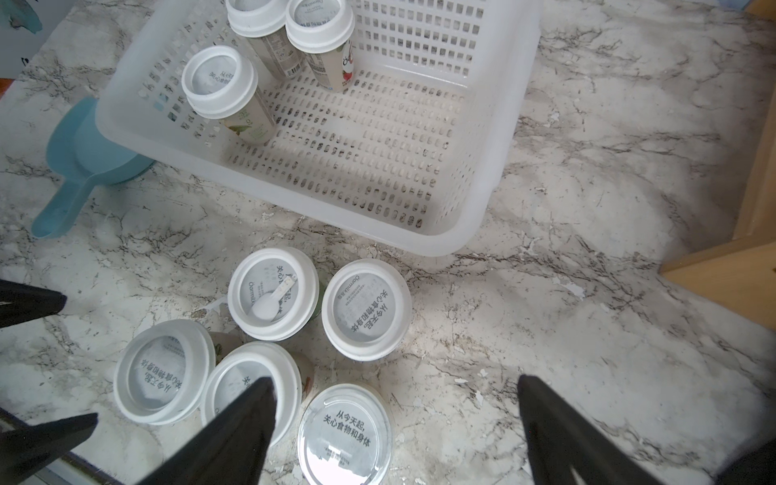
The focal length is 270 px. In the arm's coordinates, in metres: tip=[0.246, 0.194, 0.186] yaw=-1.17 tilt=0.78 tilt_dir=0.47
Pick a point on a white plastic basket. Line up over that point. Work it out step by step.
White plastic basket: pixel (384, 159)
Where the gripper would land: (403, 357)
Error right in the image ≈ -0.021 m
Error up in the image ≈ 0.202 m
Image right, in the arm's axes = (cos(yaw), sin(yaw)) = (cos(-1.17), sin(-1.17)) = (0.390, -0.921)
Image up, in the arm's axes = (-sin(yaw), cos(yaw)) = (0.921, 0.390)
Move = error right * image right + error up * image up = -0.021 * (0.390, -0.921) + 0.202 * (0.921, 0.390) = (0.178, 0.098) m
New position = tip + move = (0.246, 0.194) + (0.178, 0.098) = (0.424, 0.292) m
Length of the move = sqrt(0.178^2 + 0.098^2) = 0.203 m
Lined up already (within 0.02 m)? 0.203 >= 0.02, so no
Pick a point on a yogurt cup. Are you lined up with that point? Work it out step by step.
Yogurt cup: pixel (219, 83)
Where the gripper would land: (403, 357)
Error right in the image ≈ -0.177 m
Error up in the image ≈ 0.237 m
Image right, in the arm's axes = (cos(yaw), sin(yaw)) = (cos(-1.17), sin(-1.17)) = (0.390, -0.921)
Image up, in the arm's axes = (-sin(yaw), cos(yaw)) = (0.921, 0.390)
Move = error right * image right + error up * image up = -0.177 * (0.390, -0.921) + 0.237 * (0.921, 0.390) = (0.149, 0.255) m
New position = tip + move = (0.246, 0.194) + (0.149, 0.255) = (0.395, 0.449) m
Length of the move = sqrt(0.149^2 + 0.255^2) = 0.295 m
Lined up (within 0.02 m)? 0.295 >= 0.02, so no
